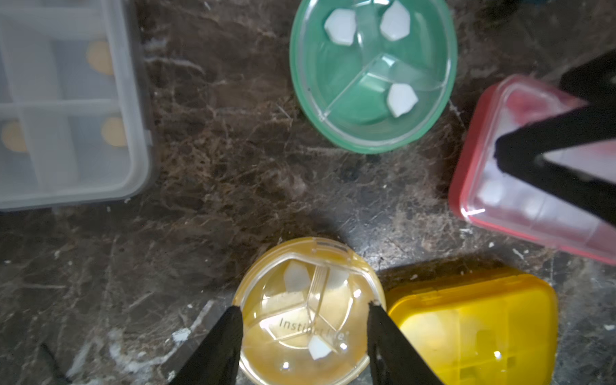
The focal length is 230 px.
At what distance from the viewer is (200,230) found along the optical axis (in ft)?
0.368

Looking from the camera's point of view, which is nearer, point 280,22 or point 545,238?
point 280,22

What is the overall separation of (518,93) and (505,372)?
0.138 m

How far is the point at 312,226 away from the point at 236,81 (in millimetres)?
76

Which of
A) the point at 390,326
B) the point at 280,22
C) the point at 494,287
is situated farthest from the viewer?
the point at 494,287

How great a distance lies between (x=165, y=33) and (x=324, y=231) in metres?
0.113

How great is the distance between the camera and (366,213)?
0.408 ft

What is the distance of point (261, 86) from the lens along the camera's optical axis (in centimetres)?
10.8

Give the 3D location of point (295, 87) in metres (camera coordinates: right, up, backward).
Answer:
(-0.005, 0.041, -0.094)

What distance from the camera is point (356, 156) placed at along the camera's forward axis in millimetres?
120

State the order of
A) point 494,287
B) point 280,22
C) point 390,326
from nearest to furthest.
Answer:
1. point 390,326
2. point 280,22
3. point 494,287

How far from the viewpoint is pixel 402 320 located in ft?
0.386

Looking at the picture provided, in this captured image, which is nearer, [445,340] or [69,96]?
[69,96]

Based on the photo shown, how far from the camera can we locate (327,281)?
0.111 meters

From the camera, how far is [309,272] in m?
0.109

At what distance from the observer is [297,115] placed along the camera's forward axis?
0.368 ft

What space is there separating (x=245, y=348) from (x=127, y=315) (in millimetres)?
63

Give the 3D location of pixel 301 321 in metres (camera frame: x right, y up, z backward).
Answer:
(-0.003, -0.060, -0.115)

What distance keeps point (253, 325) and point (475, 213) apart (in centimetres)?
12.2

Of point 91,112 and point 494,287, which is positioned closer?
point 91,112

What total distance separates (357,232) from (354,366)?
6.2 cm

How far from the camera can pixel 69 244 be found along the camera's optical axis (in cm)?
10.4

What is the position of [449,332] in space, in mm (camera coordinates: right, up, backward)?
(73, -68, -120)
